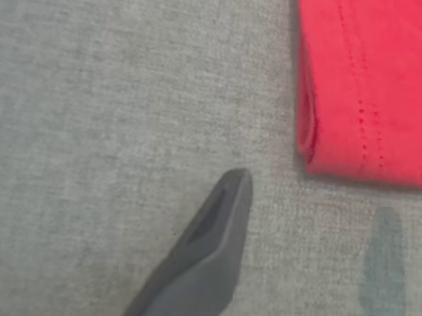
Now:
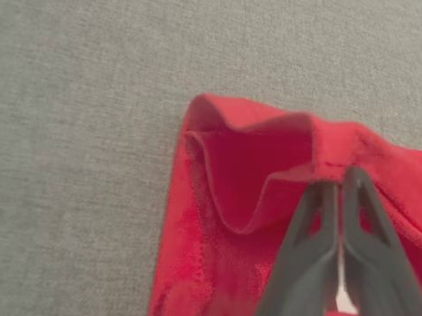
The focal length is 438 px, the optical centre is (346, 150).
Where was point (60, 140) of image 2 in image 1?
out of view
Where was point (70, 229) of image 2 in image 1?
out of view
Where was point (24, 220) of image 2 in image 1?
out of view
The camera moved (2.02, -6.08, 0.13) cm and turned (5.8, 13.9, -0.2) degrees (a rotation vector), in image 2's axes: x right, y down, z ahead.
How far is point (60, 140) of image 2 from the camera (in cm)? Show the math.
Match in image 1: out of view, so can't triangulate
Estimated depth ≈ 13.7 cm
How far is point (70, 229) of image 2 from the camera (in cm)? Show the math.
Match in image 1: out of view, so can't triangulate
Estimated depth ≈ 12.7 cm
